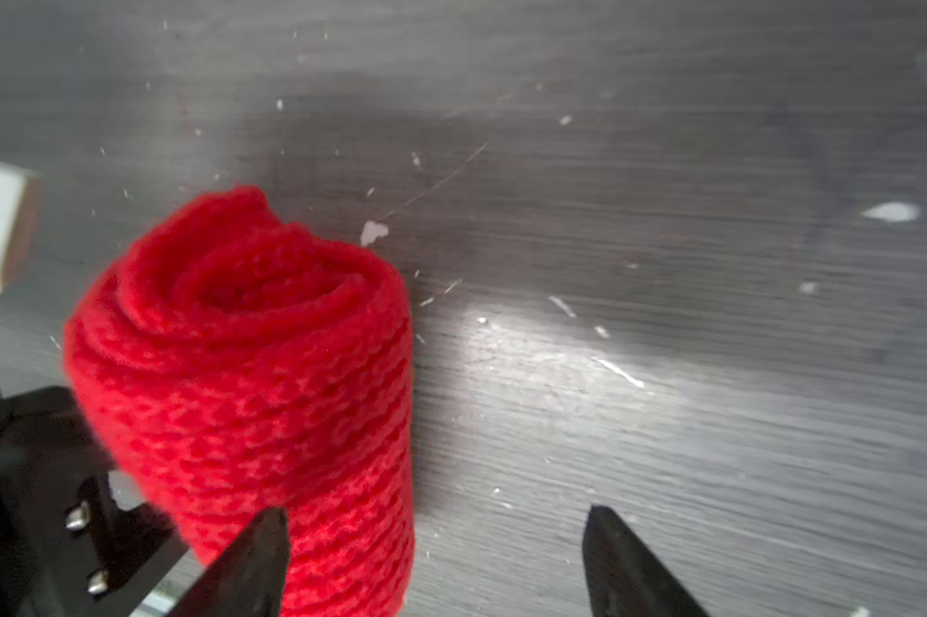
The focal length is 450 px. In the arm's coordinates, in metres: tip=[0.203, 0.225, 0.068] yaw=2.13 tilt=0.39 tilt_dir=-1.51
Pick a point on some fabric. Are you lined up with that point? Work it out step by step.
Fabric: at (238, 348)
Spot straight below the gripper: (514, 387)
Gap right in the image ≈ -0.046 m
Gap up in the image ≈ 0.034 m
Image right, in the arm's axes = (cos(yaw), sin(yaw)) = (cos(2.13), sin(2.13)) = (-0.531, 0.848)
Image up, in the arm's axes = (-sin(yaw), cos(yaw)) = (-0.848, -0.531)
Move = gap right · image right + gap up · image up = -0.046 · (-0.531, 0.848) + 0.034 · (-0.848, -0.531) = (-0.004, -0.057) m
Target = tip + move = (0.203, 0.225) + (-0.004, -0.057) = (0.199, 0.168) m
Length of the move = √((-0.004)² + (-0.057)²) = 0.057 m
Lined up (within 0.02 m)? 0.057 ≥ 0.02, so no
